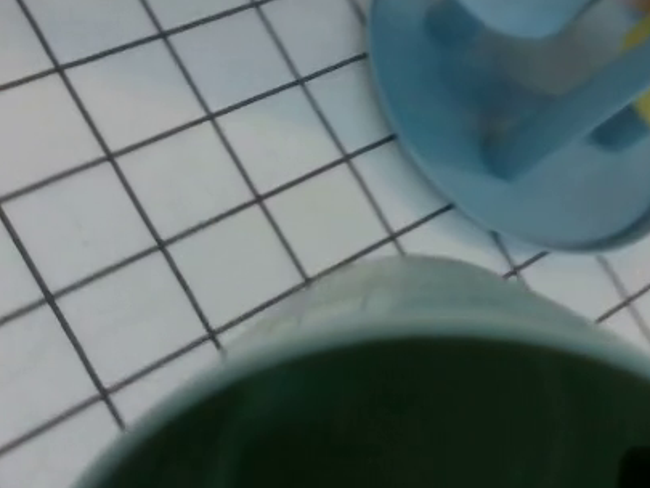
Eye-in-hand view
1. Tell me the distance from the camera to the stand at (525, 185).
About 47cm.
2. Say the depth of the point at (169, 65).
About 43cm.
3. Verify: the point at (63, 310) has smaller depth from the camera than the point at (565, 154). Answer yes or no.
Yes.
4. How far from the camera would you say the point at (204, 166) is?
About 42cm.
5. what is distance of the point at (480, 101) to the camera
About 48cm.
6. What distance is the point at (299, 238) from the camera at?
About 42cm.
